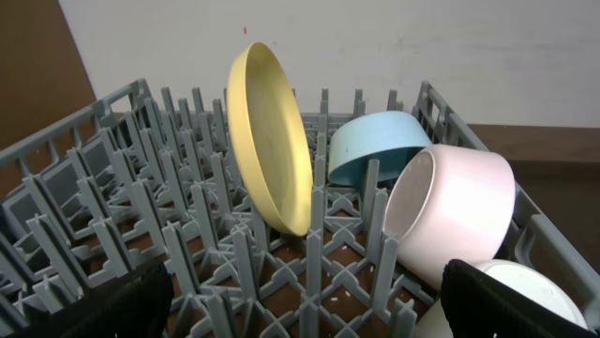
Q: Find the depth of the spot at x=140, y=198. I need it in centimetres.
A: 28.1
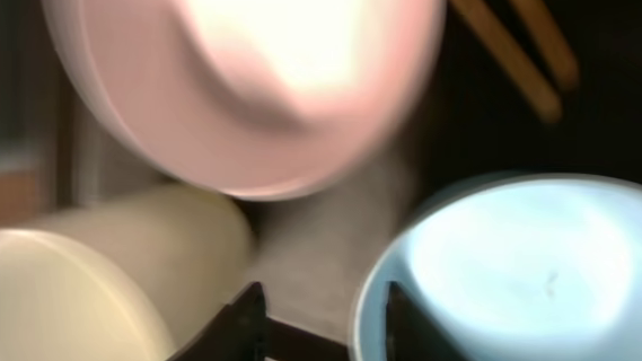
Q: Find the depth of the spot at x=601, y=11. I need it in centimetres.
A: 12.8
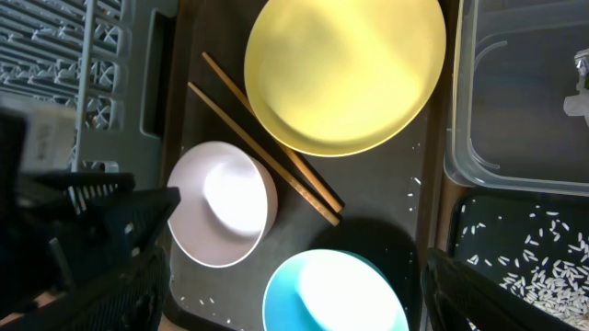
Q: Find the depth of the spot at x=202, y=169. I need it in centimetres.
A: 32.6
